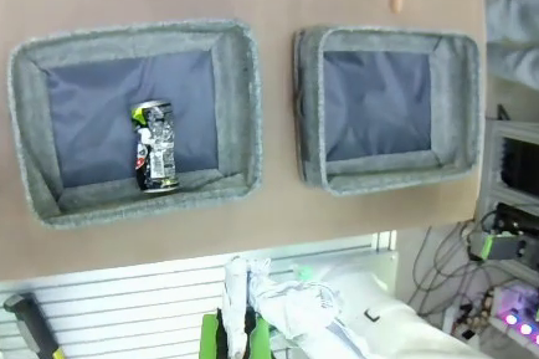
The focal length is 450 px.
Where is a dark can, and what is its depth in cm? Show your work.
Pixel: (152, 117)
Endpoints: (151, 101), (158, 191)
Span in the image = √((158 - 151)² + (191 - 101)²) = 90 px
Physical span ≈ 11.0 cm
Depth = focal length × physical span / span in the image = 450 × 11.0 / 90 = 55.0 cm
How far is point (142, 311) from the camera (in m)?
0.822
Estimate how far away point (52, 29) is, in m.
0.513
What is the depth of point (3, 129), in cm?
53.8
